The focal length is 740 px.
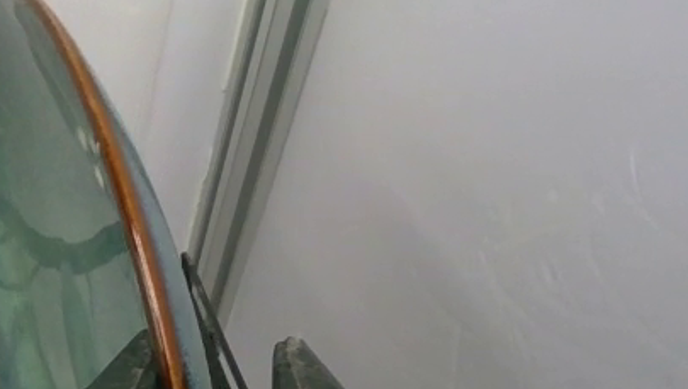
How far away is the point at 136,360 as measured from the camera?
0.12 m

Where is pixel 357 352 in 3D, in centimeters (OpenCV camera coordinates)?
(0.6, 8.0, 37.1)

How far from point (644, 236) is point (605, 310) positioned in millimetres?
28

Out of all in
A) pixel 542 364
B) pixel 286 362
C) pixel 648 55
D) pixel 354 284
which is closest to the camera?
pixel 286 362

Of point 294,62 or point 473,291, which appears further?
point 294,62

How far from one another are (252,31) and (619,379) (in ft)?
0.81

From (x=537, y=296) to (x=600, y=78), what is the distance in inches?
3.05

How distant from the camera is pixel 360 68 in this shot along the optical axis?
361 mm

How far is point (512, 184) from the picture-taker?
28.3 cm

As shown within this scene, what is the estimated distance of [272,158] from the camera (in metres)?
0.43

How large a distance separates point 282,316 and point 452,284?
0.492 ft

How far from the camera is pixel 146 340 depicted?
131mm

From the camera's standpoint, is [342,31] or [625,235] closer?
[625,235]

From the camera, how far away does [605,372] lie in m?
0.25

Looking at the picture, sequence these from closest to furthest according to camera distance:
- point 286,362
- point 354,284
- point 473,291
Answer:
point 286,362, point 473,291, point 354,284

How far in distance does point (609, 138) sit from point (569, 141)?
0.01 meters

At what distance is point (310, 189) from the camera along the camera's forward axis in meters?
0.40

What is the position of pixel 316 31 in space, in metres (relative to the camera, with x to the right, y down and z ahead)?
(-0.015, -0.083, 0.389)

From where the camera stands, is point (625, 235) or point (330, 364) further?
point (330, 364)

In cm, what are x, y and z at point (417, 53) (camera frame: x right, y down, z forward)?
(2.9, -5.9, 32.7)

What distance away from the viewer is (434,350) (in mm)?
321

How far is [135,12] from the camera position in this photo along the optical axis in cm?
36.5

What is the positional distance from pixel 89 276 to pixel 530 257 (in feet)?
0.52
